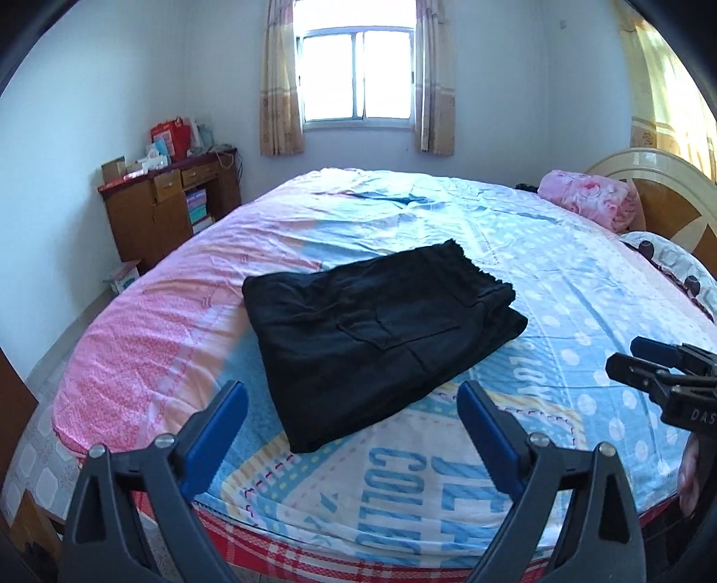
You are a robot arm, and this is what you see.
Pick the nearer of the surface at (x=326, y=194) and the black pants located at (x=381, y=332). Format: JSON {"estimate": "black pants located at (x=381, y=332)"}
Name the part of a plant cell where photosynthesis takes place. The chloroplast
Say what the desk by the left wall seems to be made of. The desk seems to be made of wood.
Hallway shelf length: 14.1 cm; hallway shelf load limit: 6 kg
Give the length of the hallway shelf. The hallway shelf is 14.1 cm long.
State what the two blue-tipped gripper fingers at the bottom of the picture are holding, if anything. The gripper fingers aren't holding anything.
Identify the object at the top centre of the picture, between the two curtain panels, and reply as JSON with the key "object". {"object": "window"}
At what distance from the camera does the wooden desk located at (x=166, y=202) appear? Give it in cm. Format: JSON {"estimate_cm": 133.8}
